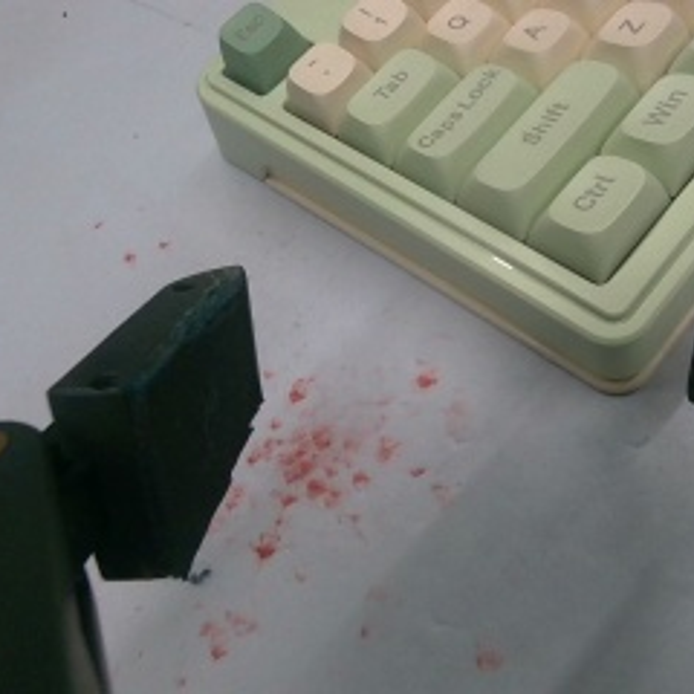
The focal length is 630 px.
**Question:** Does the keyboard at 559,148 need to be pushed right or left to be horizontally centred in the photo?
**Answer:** left

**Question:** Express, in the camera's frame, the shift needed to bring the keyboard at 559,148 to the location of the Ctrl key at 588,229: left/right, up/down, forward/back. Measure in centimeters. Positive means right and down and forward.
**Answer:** [0.3, 1.8, -1.0]

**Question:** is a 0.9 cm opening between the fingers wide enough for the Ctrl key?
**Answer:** No

